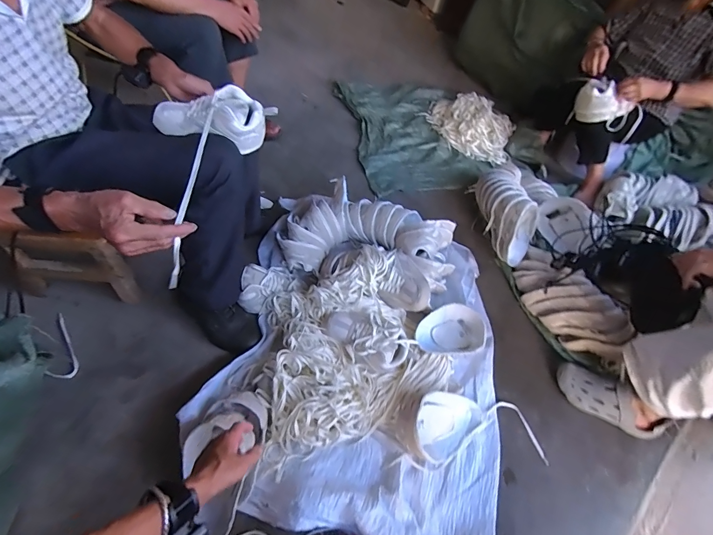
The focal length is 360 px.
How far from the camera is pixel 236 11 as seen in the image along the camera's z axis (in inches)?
47.44

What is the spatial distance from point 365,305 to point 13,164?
2.582ft

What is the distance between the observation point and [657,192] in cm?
144.7

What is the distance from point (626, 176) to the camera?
1458 mm

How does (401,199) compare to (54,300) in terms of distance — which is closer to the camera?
(54,300)

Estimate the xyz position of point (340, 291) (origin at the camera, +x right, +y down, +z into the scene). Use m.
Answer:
(-0.044, 0.064, 0.975)

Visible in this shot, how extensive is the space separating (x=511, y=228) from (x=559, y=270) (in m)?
0.19

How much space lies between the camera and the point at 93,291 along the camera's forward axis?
3.441ft

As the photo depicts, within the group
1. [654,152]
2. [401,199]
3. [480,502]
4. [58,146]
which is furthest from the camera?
[654,152]

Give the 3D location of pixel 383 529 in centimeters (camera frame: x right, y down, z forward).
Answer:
(5.6, 53.3, 72.9)

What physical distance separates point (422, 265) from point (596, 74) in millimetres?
1051

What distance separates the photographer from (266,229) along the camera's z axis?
1.22 metres

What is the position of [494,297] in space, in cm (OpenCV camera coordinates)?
(47.4, 10.2, 122.9)

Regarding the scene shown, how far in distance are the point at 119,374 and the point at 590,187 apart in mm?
1813

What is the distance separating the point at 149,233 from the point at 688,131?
2215 millimetres

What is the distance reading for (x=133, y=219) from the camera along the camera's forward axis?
475mm

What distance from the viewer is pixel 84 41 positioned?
136.1 cm

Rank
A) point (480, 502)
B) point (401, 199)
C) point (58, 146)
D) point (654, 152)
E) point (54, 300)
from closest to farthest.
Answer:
point (58, 146), point (480, 502), point (54, 300), point (401, 199), point (654, 152)

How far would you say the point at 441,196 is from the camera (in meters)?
1.47

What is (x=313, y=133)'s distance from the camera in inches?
65.52

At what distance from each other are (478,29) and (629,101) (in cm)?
117.1

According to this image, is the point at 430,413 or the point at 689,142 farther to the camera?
the point at 689,142
